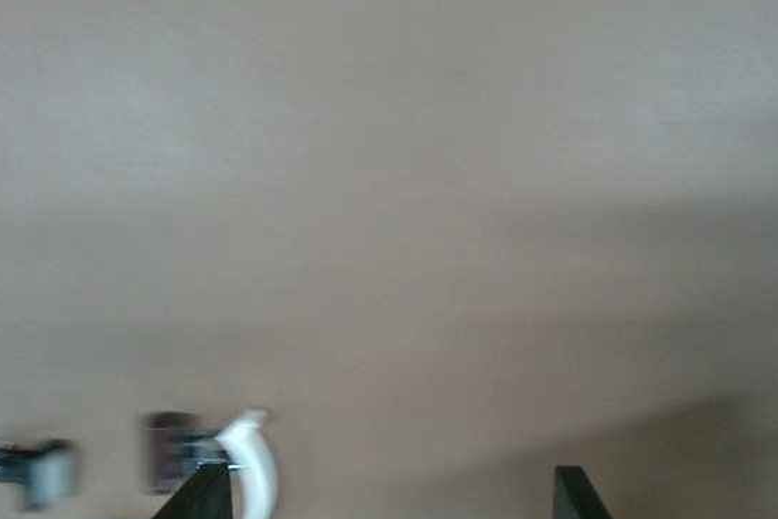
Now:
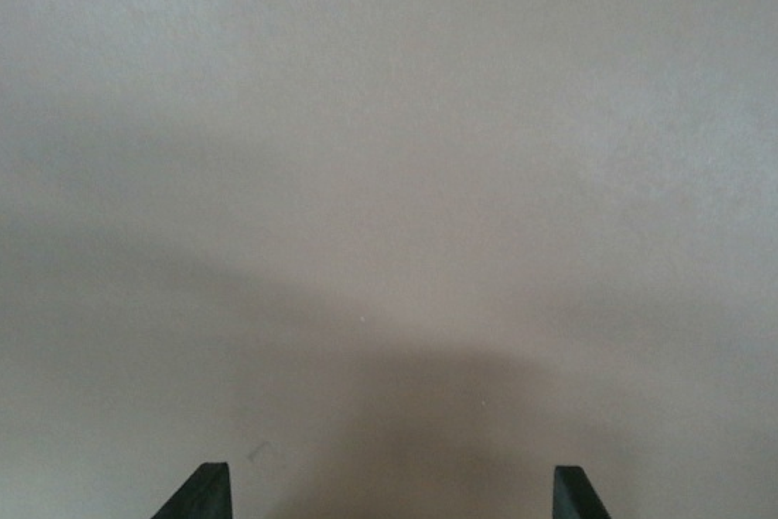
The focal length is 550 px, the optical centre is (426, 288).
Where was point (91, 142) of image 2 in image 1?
[378, 345]
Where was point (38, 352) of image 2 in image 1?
[370, 505]
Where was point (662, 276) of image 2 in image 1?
out of view
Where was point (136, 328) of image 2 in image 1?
[439, 465]
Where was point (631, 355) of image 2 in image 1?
out of view
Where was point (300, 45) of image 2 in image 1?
[514, 231]
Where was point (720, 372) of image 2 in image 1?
out of view
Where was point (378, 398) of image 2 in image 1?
[630, 457]
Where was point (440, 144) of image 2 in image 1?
[632, 265]
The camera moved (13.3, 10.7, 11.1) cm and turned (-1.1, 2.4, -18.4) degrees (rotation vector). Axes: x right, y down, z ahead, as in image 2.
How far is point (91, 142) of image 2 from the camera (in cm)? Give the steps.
Same point in image 1: (378, 345)
Lens distortion: small
Without the rotation = (378, 345) rotated by (1.1, -2.4, 18.4) degrees = (341, 313)
Shift in x = 341 - 91 = 250 px
Pixels from centre = 341 - 426 = -85 px
Depth = (focal length * move right - pixels from centre * move ahead) / shift = (550 * 13.3 - (-85) * 11.1) / 250 = (7315 - (-943.5)) / 250 = 8258.5 / 250 = 33.0 cm
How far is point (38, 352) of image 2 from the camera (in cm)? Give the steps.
Same point in image 1: (370, 505)
Lens distortion: small
Without the rotation = (370, 505) rotated by (1.1, -2.4, 18.4) degrees = (283, 462)
Shift in x = 283 - 38 = 245 px
Pixels from centre = 283 - 426 = -143 px
Depth = (focal length * move right - pixels from centre * move ahead) / shift = (550 * 13.3 - (-143) * 11.1) / 245 = (7315 - (-1587.3)) / 245 = 8902.3 / 245 = 36.3 cm
